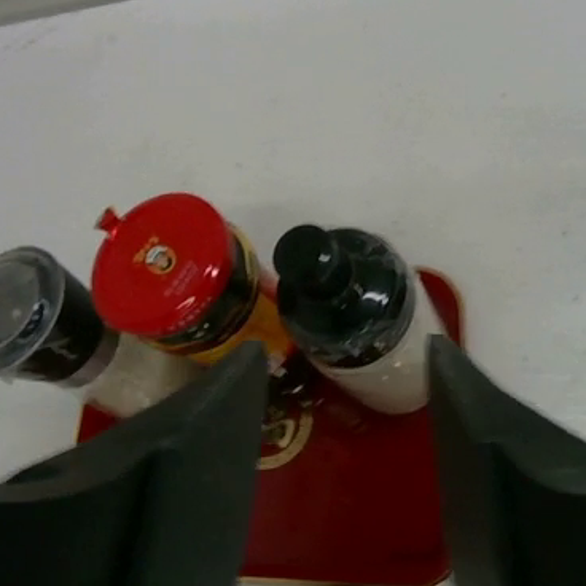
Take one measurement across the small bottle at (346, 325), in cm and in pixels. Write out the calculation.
True span ≈ 5.6 cm
Edge pixels: (309, 359), (410, 269)
Apparent span = √((410 − 309)² + (359 − 269)²) = 135 px
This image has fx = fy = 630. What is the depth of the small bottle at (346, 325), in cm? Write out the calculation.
Depth = focal length × true span / apparent span = 630 × 5.6 / 135 = 26.1 cm
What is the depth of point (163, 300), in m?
0.254
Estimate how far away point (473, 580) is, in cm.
7.8
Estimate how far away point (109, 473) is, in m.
0.072
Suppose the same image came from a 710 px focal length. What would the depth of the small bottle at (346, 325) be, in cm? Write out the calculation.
Depth = focal length × true span / apparent span = 710 × 5.6 / 135 = 29.5 cm
